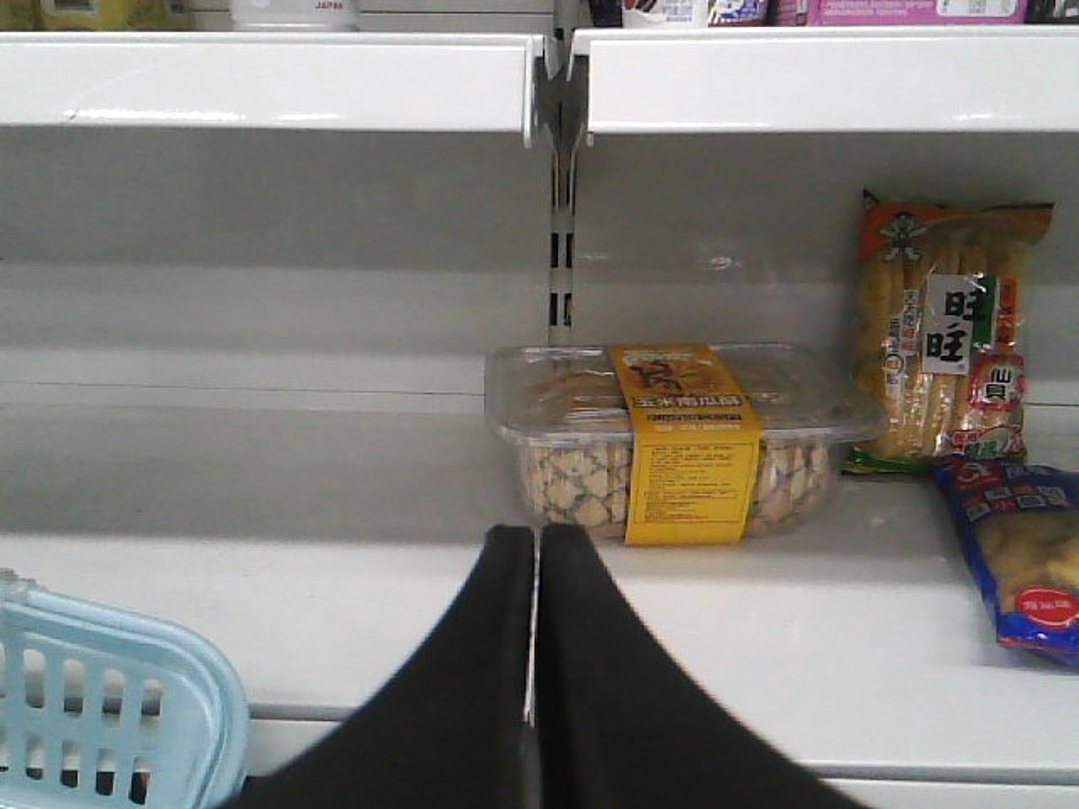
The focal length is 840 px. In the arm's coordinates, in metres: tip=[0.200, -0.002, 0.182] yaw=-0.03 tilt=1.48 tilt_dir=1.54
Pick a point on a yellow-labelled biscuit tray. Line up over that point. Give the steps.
Yellow-labelled biscuit tray: at (675, 440)
Going straight down, the gripper lands: below the picture
Gap right in the picture ≈ 0.083 m
Gap up in the picture ≈ 0.319 m
Picture right, in the arm's axes = (cos(yaw), sin(yaw)) = (cos(-0.03), sin(-0.03)) = (1.000, -0.030)
Picture up, in the arm's axes = (-sin(yaw), cos(yaw)) = (0.030, 1.000)
Move = gap right × picture right + gap up × picture up = 0.083 × (1.000, -0.030) + 0.319 × (0.030, 1.000) = (0.093, 0.317) m
New position = tip + move = (0.200, -0.002) + (0.093, 0.317) = (0.293, 0.315) m
Length of the move = √(0.093² + 0.317²) = 0.330 m
Lined up before moving (within 0.02 m)? 0.330 ≥ 0.02, so no
